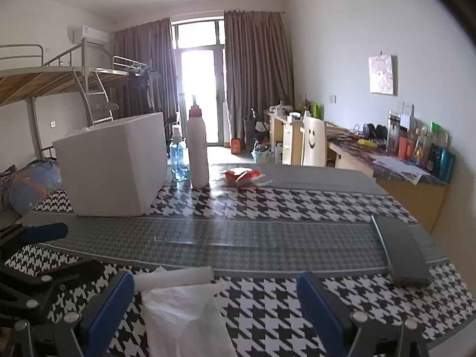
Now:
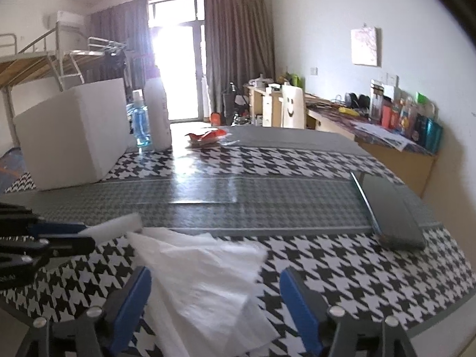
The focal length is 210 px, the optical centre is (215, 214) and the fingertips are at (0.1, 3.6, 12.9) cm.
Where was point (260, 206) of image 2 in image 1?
[296, 251]
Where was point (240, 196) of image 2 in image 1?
[279, 241]
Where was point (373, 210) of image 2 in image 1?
[388, 251]
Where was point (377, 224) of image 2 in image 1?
[391, 265]
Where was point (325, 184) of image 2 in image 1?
[350, 229]
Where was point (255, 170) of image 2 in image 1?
[289, 214]
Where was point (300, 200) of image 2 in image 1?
[329, 245]
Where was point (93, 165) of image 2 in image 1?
[138, 201]
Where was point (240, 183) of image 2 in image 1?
[278, 228]
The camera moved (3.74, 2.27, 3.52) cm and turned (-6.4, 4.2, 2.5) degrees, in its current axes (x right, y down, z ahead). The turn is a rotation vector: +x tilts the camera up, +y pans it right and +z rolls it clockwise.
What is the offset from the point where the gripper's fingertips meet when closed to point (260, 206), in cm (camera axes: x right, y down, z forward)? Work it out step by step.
Same point in image 1: (296, 251)
Lens distortion: too large to triangulate
Estimated depth ≈ 22.5 cm
Right of the camera = (x − centre x) × depth ÷ focal length = (260 − 215) × 22.5 ÷ 210 = 4.8 cm
Down from the camera = (y − centre y) × depth ÷ focal length = (206 − 214) × 22.5 ÷ 210 = -0.9 cm
Offset = (right, down, depth) − fingertips = (4.8, -0.9, 22.5) − (0.1, 3.6, 12.9) = (4.7, -4.5, 9.6) cm
Would closing now pinch that exact spot? no
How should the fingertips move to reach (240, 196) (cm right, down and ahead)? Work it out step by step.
Same point in image 1: (279, 241)
Lens distortion: too large to triangulate
Estimated depth ≈ 24.1 cm
Right of the camera = (x − centre x) × depth ÷ focal length = (240 − 215) × 24.1 ÷ 210 = 2.9 cm
Down from the camera = (y − centre y) × depth ÷ focal length = (196 − 214) × 24.1 ÷ 210 = -2.1 cm
Offset = (right, down, depth) − fingertips = (2.9, -2.1, 24.1) − (0.1, 3.6, 12.9) = (2.8, -5.7, 11.2) cm
Would closing now pinch that exact spot? no
